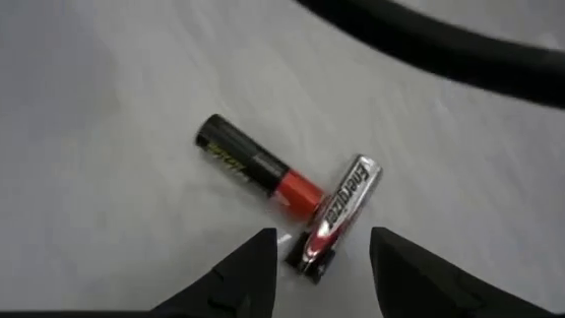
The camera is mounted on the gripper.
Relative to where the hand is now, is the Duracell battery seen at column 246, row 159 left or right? left
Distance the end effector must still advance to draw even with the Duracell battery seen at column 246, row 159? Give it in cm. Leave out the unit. 2.1
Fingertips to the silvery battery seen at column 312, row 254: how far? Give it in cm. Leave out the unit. 1.5
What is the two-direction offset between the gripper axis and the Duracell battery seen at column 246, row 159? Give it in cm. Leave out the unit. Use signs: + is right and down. [-2.7, -2.3]
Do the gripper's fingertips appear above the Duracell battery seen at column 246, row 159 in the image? no
